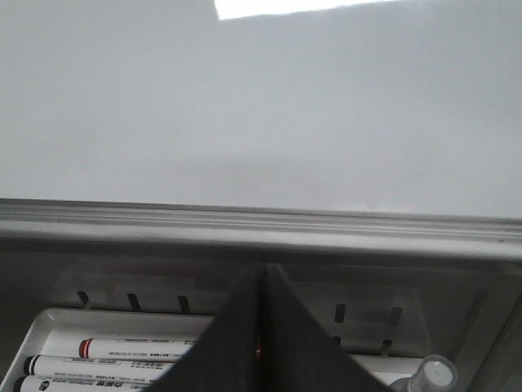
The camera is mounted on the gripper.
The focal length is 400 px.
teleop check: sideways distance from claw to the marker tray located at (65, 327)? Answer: Roughly 15.7cm left.
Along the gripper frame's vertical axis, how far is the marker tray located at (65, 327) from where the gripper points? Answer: Move 14.7cm down.
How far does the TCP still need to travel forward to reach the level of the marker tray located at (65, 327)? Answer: Around 16.6cm forward.
